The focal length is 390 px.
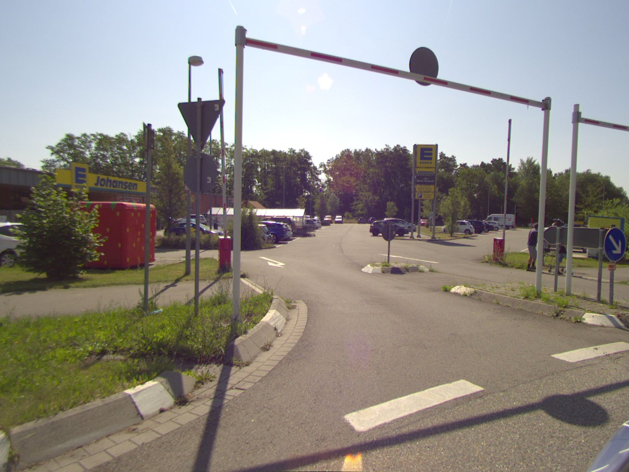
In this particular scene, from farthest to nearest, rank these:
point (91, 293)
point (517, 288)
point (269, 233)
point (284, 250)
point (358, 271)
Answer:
point (269, 233), point (284, 250), point (358, 271), point (517, 288), point (91, 293)

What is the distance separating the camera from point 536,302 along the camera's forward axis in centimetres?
723

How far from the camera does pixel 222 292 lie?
8.44m

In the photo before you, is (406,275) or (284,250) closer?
(406,275)

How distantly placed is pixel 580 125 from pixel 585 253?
1758 centimetres

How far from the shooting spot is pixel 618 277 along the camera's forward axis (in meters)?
12.7

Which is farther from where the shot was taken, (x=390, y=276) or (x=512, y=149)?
(x=512, y=149)

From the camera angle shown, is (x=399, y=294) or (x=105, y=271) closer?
(x=399, y=294)

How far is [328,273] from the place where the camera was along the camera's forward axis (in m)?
11.9

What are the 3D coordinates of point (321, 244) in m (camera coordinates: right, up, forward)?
(0.54, -0.57, 28.05)

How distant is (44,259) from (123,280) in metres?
2.01

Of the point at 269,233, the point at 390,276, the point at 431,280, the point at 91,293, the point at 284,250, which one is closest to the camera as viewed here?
the point at 91,293

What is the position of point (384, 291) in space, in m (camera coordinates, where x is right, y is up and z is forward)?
(1.61, -1.21, 8.89)

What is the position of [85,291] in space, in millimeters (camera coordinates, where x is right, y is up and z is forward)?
(-4867, -1131, 8423)

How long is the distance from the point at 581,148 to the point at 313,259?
11.0 meters

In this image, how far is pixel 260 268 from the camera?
13.3 m

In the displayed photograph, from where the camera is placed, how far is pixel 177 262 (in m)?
15.1

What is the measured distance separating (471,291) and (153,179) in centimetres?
683

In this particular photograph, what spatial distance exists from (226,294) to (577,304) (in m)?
6.28

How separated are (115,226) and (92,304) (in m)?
7.12

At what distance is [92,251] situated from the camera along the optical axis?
1105 centimetres

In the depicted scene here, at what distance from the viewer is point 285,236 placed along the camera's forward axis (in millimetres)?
29813

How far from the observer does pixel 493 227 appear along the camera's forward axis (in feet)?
169
